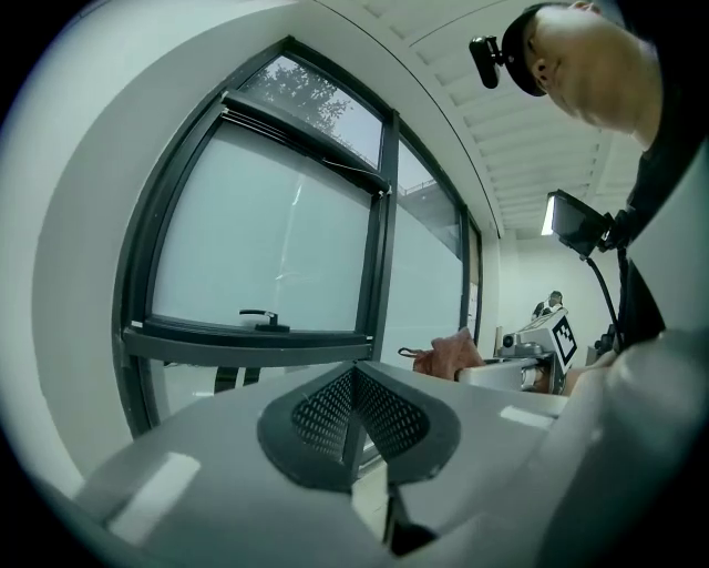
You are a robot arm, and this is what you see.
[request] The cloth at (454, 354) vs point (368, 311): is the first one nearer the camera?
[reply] yes
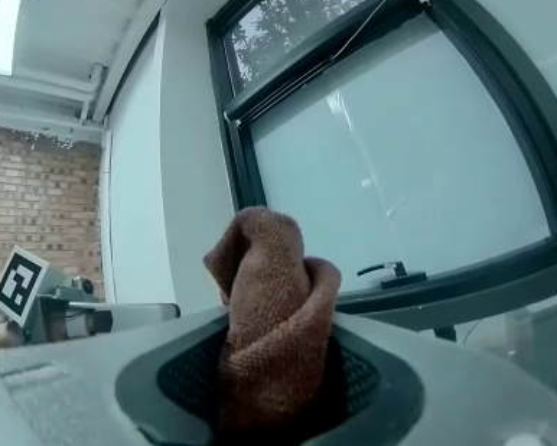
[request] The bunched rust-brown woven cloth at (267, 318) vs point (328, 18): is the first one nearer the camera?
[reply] yes
